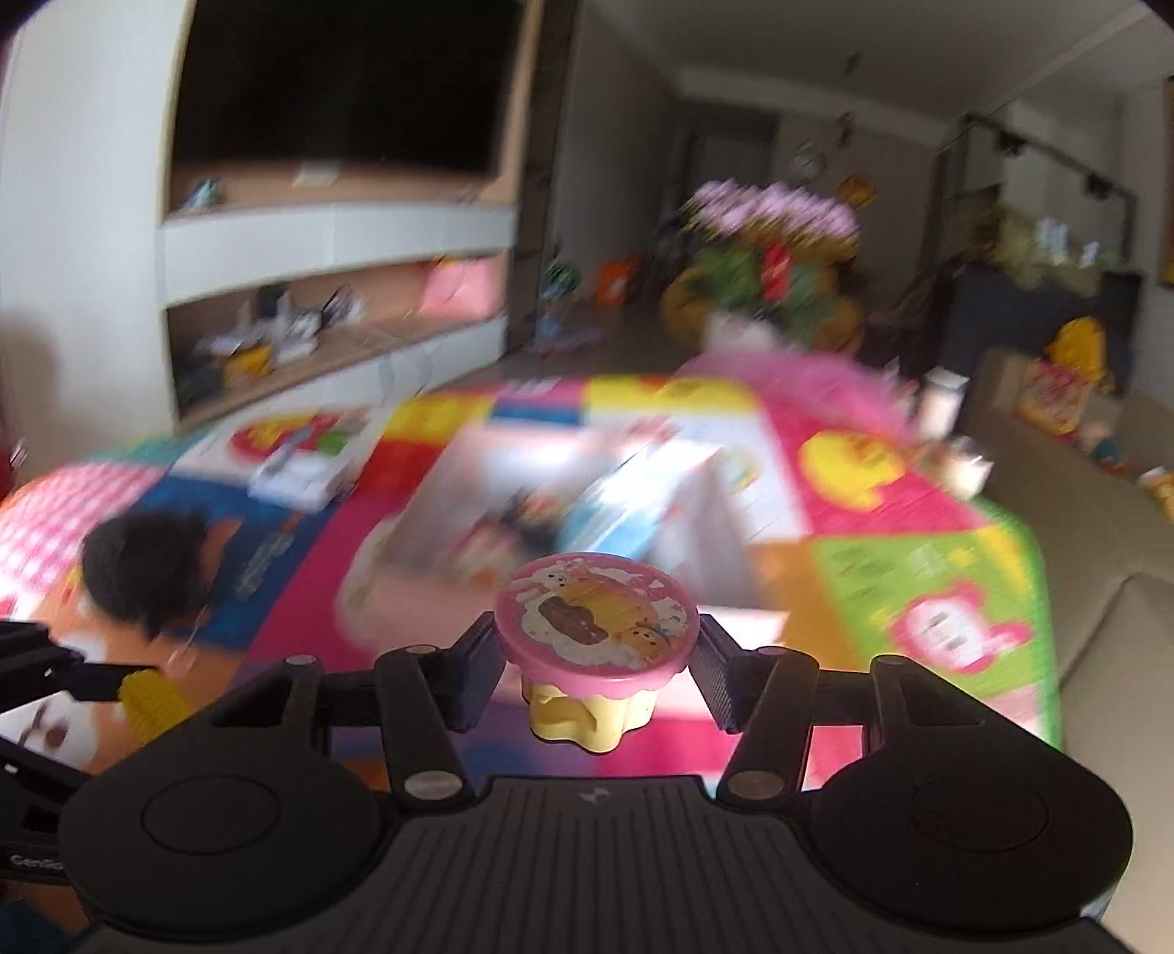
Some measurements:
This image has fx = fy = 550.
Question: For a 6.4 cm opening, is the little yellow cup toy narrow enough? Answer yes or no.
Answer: Yes.

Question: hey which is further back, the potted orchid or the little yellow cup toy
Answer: potted orchid

